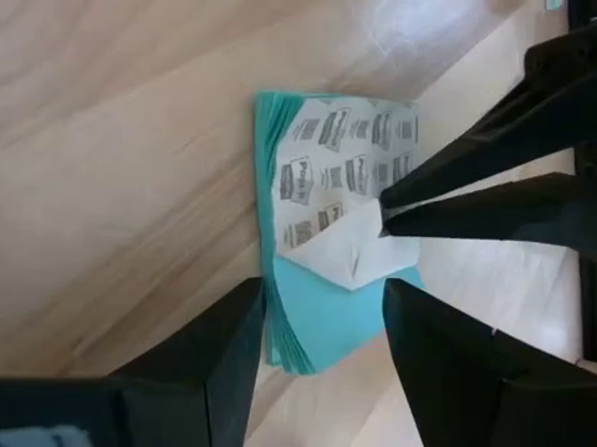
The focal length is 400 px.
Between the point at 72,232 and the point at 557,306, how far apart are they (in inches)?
14.78

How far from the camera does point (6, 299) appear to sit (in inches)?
2.26

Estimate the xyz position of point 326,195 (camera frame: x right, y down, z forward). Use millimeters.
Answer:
(8, -8, 121)

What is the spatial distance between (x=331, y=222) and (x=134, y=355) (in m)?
0.069

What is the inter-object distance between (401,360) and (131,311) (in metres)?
0.061

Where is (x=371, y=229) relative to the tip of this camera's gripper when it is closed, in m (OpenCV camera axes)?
(0.018, -0.017, 0.028)

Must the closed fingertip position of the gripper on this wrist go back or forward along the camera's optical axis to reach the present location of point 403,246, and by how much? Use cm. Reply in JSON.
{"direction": "forward", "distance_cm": 4.4}

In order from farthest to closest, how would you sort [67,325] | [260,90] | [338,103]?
[338,103] > [260,90] > [67,325]

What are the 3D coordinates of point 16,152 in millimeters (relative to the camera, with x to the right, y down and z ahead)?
(-44, -11, 60)

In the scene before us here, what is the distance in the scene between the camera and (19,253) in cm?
5.8

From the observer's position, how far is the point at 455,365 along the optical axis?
0.231 ft

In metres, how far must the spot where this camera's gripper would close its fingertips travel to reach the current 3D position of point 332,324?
0.024

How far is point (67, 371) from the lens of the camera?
0.065 meters

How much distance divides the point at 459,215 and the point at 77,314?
4.34 inches

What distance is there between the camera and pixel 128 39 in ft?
0.228

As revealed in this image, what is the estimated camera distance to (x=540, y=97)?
122 mm

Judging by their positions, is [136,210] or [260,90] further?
[260,90]

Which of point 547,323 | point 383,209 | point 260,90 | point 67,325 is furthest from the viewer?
point 547,323

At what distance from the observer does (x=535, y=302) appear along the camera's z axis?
0.288m

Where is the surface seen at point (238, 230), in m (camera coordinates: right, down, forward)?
(-0.014, 0.002, 0.095)

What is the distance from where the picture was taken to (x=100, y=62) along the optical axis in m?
0.067

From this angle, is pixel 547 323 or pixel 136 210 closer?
pixel 136 210

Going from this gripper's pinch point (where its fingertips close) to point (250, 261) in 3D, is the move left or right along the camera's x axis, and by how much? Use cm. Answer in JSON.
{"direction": "left", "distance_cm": 1.8}

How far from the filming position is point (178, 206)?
0.078m

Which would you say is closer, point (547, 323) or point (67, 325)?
point (67, 325)

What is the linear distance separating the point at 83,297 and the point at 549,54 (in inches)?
5.64

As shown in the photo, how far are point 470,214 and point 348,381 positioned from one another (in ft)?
0.223
